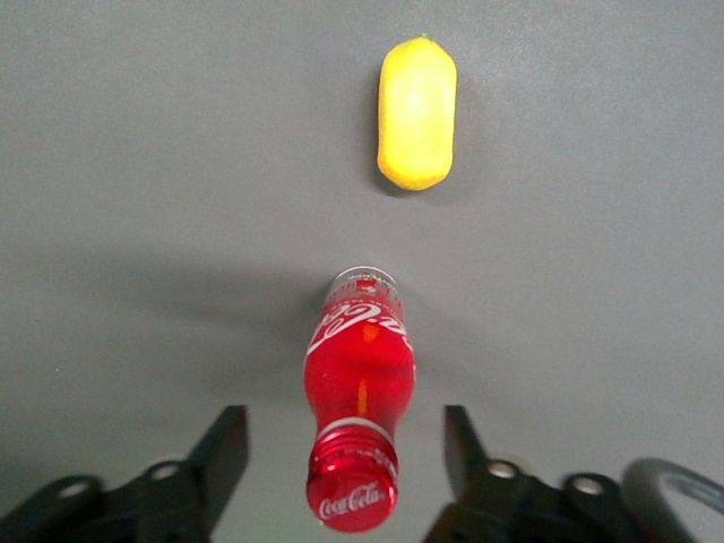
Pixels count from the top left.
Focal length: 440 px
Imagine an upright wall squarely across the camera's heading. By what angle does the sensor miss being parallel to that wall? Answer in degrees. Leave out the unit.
76
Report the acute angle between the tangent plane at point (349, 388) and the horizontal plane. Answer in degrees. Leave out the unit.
80
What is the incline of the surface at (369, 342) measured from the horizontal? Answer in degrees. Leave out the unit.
73
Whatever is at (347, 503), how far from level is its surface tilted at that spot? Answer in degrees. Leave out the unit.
1
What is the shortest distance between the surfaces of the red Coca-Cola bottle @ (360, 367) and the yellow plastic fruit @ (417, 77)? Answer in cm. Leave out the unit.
5.7
